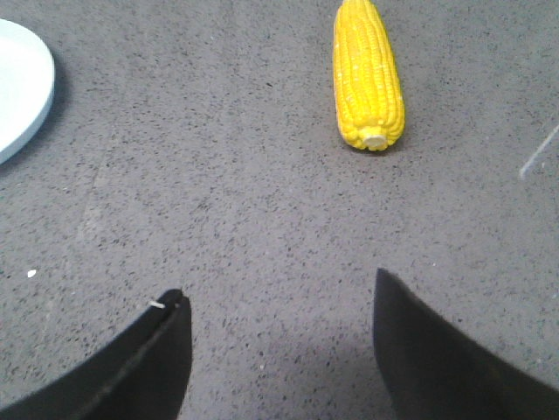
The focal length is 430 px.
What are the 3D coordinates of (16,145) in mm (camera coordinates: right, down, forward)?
(-197, -41, 327)

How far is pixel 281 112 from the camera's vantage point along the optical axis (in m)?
0.369

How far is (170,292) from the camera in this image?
10.8 centimetres

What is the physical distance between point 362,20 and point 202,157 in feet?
0.587

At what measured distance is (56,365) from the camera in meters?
0.262

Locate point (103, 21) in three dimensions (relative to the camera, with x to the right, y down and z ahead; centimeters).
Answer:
(-16.7, -17.1, 41.8)

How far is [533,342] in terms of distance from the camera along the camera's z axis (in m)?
0.280

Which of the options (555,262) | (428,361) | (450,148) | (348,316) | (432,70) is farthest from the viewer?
(432,70)

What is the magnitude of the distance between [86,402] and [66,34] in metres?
0.422

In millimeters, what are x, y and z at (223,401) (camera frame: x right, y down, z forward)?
(-32, 119, 256)

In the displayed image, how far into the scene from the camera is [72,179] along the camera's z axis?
32.7 cm

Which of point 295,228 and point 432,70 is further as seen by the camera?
point 432,70

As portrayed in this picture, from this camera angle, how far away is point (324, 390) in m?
0.261

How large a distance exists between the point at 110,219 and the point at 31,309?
0.075 m

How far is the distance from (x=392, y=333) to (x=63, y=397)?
6.9 centimetres

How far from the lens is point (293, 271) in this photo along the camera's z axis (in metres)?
0.298

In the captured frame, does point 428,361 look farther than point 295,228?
No

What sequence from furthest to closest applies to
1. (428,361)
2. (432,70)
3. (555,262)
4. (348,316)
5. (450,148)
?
(432,70)
(450,148)
(555,262)
(348,316)
(428,361)

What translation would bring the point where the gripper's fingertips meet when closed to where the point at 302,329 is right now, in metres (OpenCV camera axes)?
(0.014, 0.052, 0.162)

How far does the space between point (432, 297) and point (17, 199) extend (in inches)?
11.94

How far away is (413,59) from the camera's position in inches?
16.08

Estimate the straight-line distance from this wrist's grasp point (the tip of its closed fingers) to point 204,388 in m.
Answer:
0.170

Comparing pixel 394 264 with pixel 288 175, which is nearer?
pixel 394 264

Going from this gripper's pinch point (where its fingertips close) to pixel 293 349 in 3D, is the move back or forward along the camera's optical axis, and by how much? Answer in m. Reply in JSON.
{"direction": "forward", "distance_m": 0.155}

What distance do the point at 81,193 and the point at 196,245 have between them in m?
0.097

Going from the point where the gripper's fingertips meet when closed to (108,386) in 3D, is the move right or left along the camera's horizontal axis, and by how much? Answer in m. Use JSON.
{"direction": "left", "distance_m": 0.031}

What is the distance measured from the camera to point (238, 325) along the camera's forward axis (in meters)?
0.278
